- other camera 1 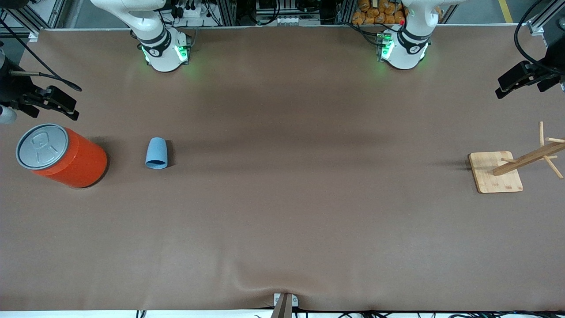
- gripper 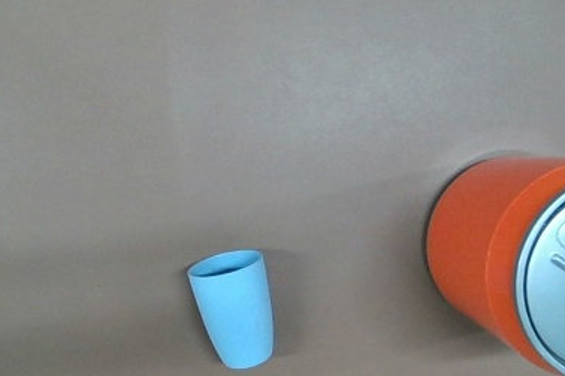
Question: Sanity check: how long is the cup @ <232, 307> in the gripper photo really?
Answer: 4.8 inches

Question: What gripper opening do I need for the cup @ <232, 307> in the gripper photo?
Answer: 2.8 inches

